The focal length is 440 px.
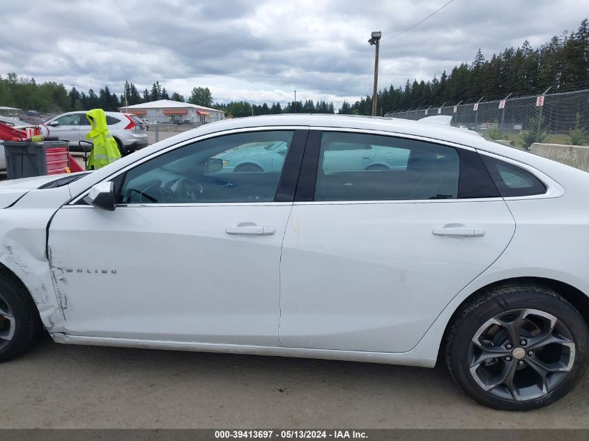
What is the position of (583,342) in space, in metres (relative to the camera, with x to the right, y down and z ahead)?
(1.56, 0.66, 2.38)

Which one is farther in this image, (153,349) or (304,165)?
(153,349)

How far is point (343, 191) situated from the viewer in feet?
8.23

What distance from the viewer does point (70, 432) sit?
231 cm

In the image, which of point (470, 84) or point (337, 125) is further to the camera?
point (470, 84)

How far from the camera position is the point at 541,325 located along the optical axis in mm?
2406

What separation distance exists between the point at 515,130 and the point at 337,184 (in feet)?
45.5

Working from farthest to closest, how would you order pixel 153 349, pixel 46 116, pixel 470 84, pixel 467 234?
pixel 470 84
pixel 46 116
pixel 153 349
pixel 467 234

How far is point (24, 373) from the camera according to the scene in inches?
111

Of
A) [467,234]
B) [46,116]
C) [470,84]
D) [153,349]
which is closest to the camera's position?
[467,234]

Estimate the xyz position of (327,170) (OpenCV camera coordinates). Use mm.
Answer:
(194, -291, 2555)

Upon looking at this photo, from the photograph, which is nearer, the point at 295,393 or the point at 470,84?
the point at 295,393

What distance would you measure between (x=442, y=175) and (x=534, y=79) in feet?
243

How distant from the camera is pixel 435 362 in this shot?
2518 millimetres

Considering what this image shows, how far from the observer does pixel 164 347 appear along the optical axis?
266 centimetres

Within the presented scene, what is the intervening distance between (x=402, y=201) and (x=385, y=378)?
1.20m

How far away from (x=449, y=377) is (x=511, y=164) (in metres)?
1.42

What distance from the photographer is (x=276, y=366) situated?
2.96m

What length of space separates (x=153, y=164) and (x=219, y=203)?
1.60ft

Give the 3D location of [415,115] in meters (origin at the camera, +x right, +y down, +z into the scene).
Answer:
(6.59, -5.68, 23.94)

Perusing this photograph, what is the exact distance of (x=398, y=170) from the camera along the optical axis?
2.56 metres

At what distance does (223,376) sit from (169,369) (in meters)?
0.38

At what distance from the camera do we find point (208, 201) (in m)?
2.60
